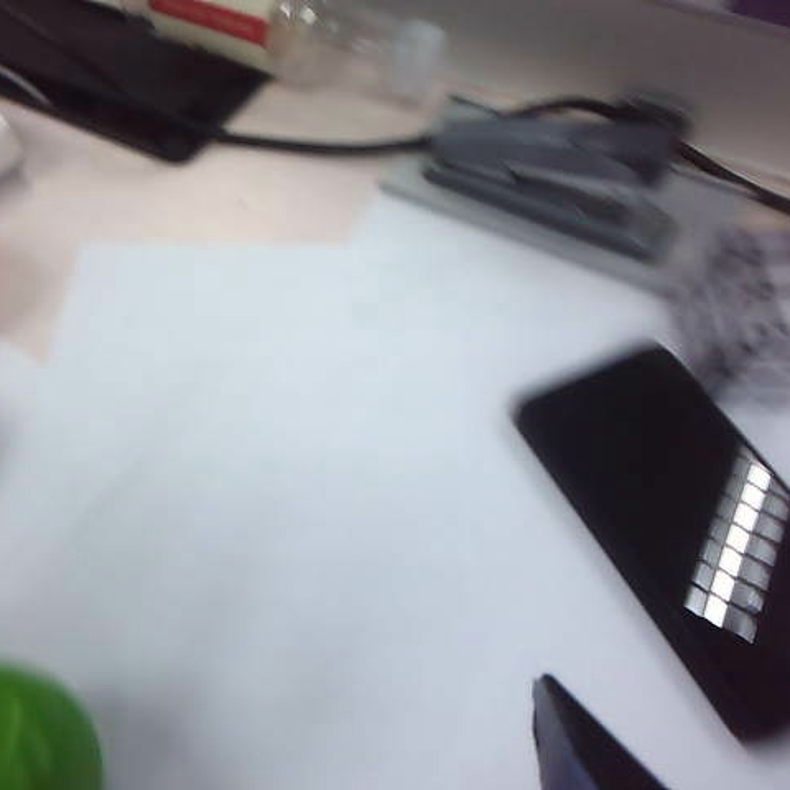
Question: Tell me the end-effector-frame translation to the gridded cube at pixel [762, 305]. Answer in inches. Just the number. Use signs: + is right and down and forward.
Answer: (7.5, 1.9, 8.8)

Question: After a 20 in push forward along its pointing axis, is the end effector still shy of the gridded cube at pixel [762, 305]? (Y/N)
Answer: N.

